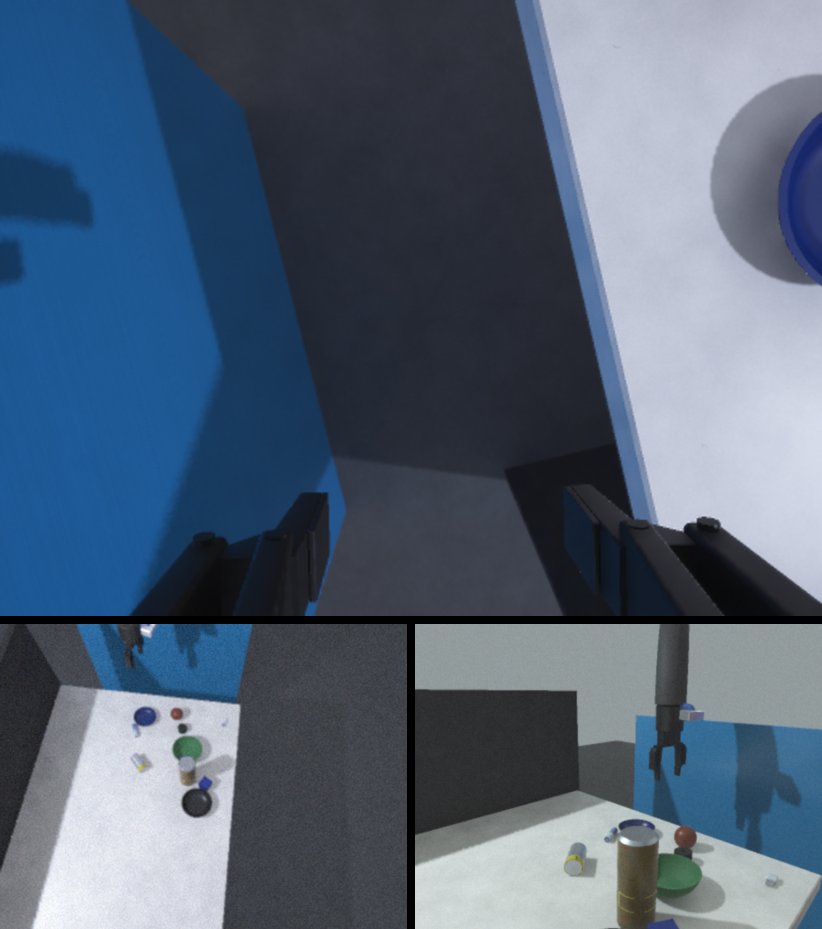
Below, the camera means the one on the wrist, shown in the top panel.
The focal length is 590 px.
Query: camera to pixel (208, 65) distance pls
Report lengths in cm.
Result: Approx. 96 centimetres
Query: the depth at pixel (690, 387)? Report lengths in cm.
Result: Approx. 24 centimetres
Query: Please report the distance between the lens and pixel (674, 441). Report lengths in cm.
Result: Approx. 24 centimetres
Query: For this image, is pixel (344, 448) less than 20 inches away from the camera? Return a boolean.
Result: False
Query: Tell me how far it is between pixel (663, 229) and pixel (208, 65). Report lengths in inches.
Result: Approx. 36 inches
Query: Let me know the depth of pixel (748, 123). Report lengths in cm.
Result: Approx. 23 centimetres
